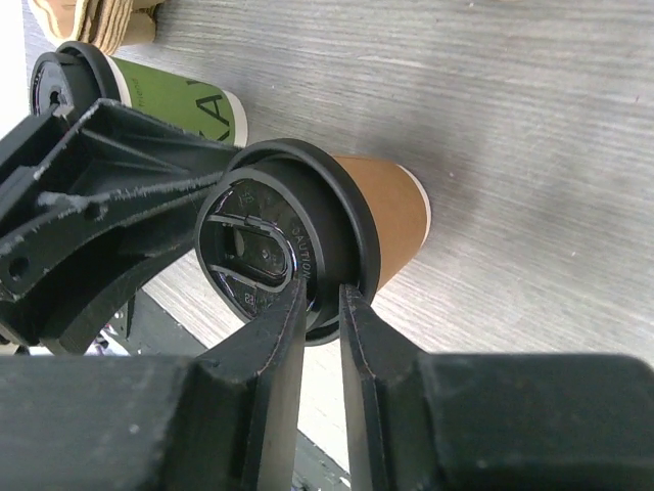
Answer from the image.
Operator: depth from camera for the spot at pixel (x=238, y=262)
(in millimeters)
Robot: ~173mm
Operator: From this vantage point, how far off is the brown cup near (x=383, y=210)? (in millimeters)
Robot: ~168mm
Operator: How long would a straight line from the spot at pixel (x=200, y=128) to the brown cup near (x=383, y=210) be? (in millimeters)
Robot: ~158mm
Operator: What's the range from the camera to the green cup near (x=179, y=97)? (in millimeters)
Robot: ~258mm
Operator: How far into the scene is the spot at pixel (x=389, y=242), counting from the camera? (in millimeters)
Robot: ~167mm
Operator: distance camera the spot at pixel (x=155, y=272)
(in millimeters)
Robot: ~203mm
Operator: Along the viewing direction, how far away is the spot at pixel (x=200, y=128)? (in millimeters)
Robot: ~264mm
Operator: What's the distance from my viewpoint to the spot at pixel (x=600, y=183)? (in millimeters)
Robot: ~174mm
